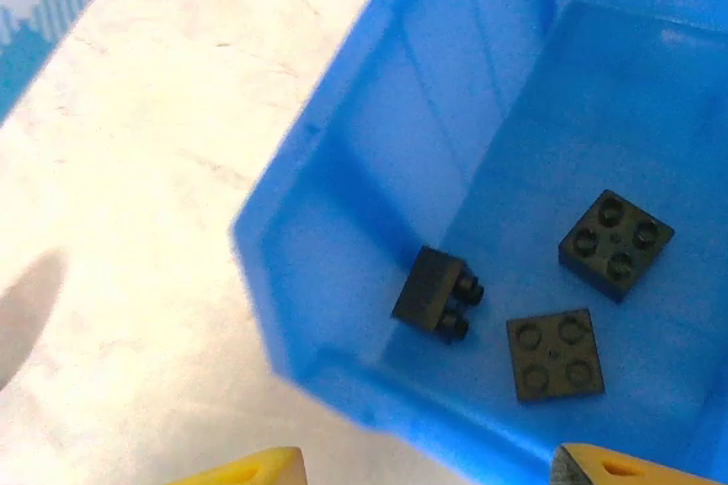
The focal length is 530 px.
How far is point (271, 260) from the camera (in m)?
0.146
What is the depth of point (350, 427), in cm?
23.3
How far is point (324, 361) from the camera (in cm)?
18.4
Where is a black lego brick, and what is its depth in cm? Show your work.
Location: (615, 243)
Edges: (585, 280), (639, 210)
Apparent size = √((639 − 585)² + (280 − 210)²) = 88 px
True size ≈ 3.5 cm
Depth = focal length × true size / apparent size = 530 × 3.5 / 88 = 21.1 cm
